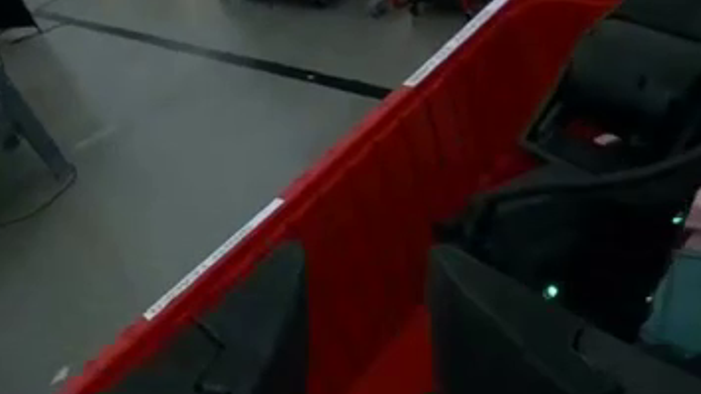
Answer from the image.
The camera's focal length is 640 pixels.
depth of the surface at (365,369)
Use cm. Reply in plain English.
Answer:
From the lens, the surface at (365,369) is about 58.1 cm away.
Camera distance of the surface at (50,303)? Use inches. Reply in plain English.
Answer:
The camera sees the surface at (50,303) at a depth of 81.8 in.
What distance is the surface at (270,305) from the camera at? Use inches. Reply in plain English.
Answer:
The range from the camera to the surface at (270,305) is 3.2 in.
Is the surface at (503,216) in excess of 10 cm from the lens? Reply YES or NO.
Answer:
YES
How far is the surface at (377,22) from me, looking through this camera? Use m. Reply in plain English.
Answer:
Along the camera's viewing axis, the surface at (377,22) is 2.865 m out.
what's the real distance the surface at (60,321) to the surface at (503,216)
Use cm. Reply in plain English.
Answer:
Measured point to point, the surface at (60,321) and the surface at (503,216) are 202.4 cm apart.
